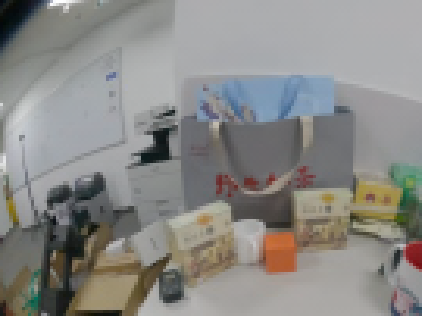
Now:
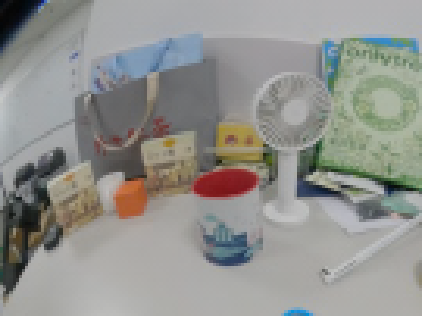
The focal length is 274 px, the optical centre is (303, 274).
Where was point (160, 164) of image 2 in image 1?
[315, 219]
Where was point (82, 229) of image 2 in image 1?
[214, 281]
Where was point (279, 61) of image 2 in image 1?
[403, 120]
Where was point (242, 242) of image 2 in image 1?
out of view
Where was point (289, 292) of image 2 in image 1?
out of view
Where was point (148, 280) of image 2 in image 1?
out of view
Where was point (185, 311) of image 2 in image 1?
out of view
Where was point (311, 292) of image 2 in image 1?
out of view
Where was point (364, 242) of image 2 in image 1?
out of view
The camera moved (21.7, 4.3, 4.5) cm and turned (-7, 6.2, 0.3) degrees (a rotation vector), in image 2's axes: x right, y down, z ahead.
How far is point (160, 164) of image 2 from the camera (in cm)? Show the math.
Same point in image 1: (315, 219)
Lens distortion: too large to triangulate
Depth by eye: about 40.1 cm
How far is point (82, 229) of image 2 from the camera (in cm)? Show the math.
Same point in image 1: (214, 281)
Lens distortion: too large to triangulate
Depth by eye: about 37.8 cm
